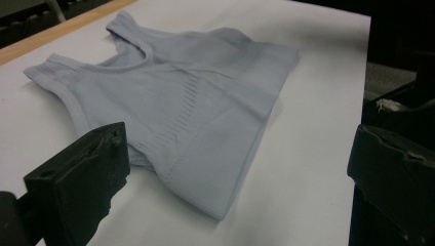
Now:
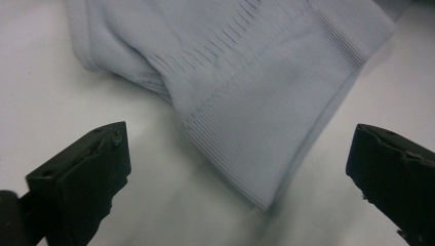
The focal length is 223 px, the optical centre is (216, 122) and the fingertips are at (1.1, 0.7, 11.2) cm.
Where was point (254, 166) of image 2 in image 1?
[211, 195]
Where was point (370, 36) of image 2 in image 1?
[264, 103]
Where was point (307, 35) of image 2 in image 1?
[228, 110]
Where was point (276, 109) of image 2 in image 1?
[218, 159]
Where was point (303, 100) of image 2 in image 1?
[234, 150]
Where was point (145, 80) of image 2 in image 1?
[133, 159]
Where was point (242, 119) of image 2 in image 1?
[198, 169]
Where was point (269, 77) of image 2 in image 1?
[210, 141]
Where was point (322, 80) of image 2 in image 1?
[243, 134]
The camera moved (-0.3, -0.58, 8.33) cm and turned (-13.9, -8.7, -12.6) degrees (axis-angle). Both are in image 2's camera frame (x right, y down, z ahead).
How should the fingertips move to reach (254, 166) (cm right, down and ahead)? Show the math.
Match in image 1: (211, 195)
Lens distortion: small
Without the rotation = (211, 195) rotated by (13.9, 8.7, 12.6) degrees = (235, 140)
Disparity in y = 140 − 166 = -26 px
Pixels from centre = 140 − 122 = 18 px
Depth = (focal length × move down − pixels from centre × move ahead) / disparity = (223 × (-0.58) − 18 × 8.33) / (-26) = (-129.34 − 149.94) / (-26) = -279.28 / (-26) = 10.7 cm
Right of the camera = (x − centre x) × depth / focal length = (254 − 216) × 10.7 / 223 = 1.8 cm
Down from the camera = (y − centre y) × depth / focal length = (166 − 122) × 10.7 / 223 = 2.1 cm
Offset = (right, down, depth) − fingertips = (1.8, 2.1, 10.7) − (1.1, 0.7, 11.2) = (0.7, 1.4, -0.5) cm
If I closed now, would that point be between the fingertips? maybe
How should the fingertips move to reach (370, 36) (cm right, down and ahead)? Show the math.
Match in image 1: (264, 103)
Lens distortion: small
Without the rotation = (264, 103) rotated by (13.9, 8.7, 12.6) degrees = (314, 61)
Disparity in x = 314 − 370 = -56 px
Pixels from centre = 314 − 216 = 98 px
Depth = (focal length × move right − pixels from centre × move ahead) / disparity = (223 × (-0.3) − 98 × 8.33) / (-56) = (-66.9 − 816.34) / (-56) = -883.24 / (-56) = 15.8 cm
Right of the camera ≈ 11.1 cm
Down from the camera ≈ -6.2 cm
Offset = (right, down, depth) − fingertips = (11.1, -6.2, 15.8) − (1.1, 0.7, 11.2) = (10.0, -6.9, 4.6) cm
If I closed now, would that point be between the fingertips? no
